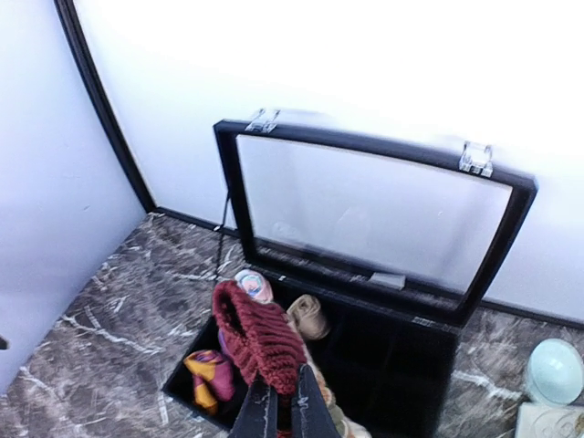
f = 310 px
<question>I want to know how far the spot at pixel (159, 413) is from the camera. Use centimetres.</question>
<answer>Roughly 40.6 centimetres from the viewpoint.</answer>
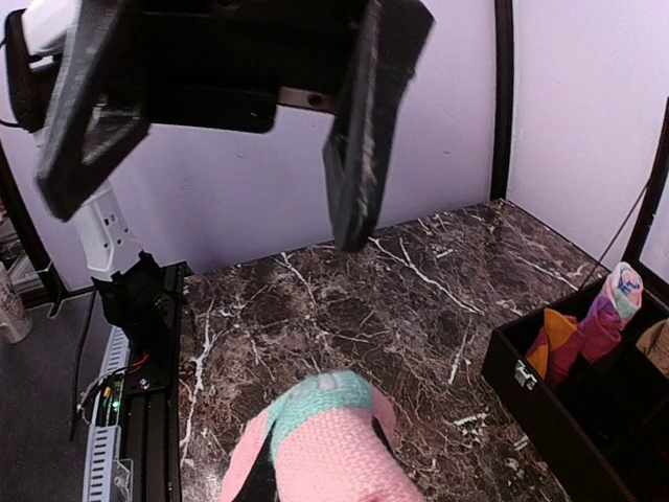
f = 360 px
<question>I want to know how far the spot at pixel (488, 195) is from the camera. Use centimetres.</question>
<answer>Roughly 80.4 centimetres from the viewpoint.</answer>
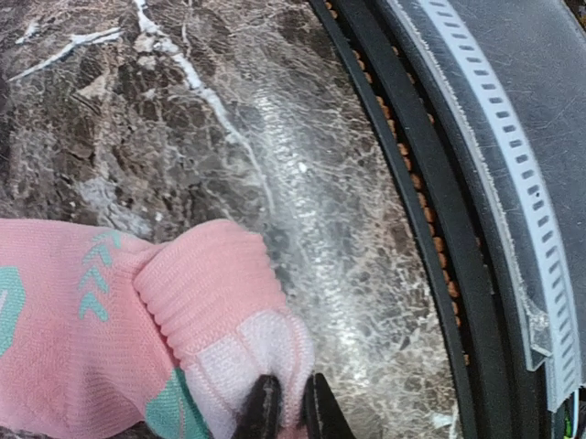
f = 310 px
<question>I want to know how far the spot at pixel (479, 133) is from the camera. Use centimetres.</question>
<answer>Roughly 15.8 centimetres from the viewpoint.</answer>
